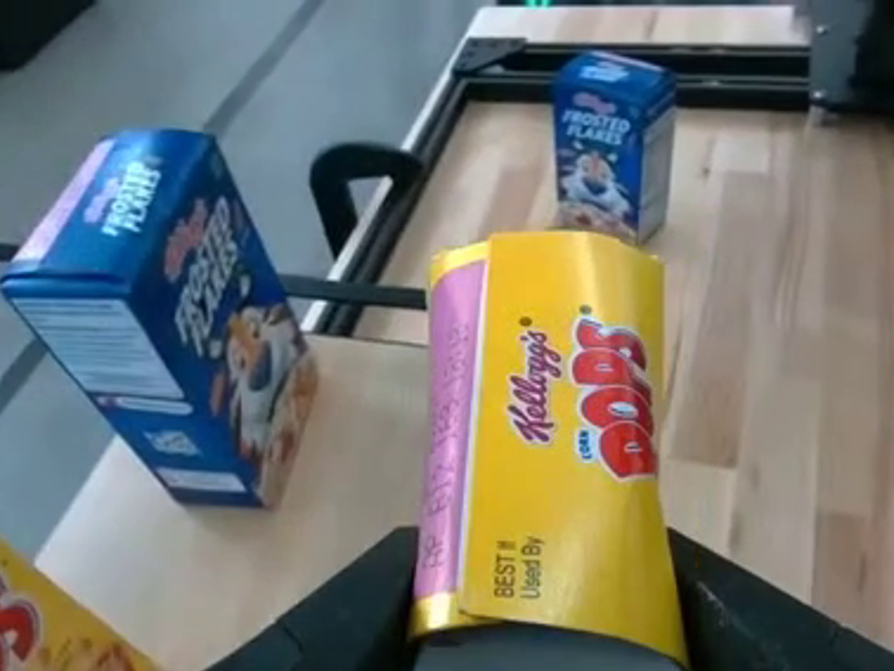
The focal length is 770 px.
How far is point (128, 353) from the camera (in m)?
0.23
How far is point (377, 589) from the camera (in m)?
0.08
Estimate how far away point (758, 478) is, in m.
0.45
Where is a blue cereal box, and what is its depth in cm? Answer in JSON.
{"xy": [140, 284], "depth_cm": 21.4}
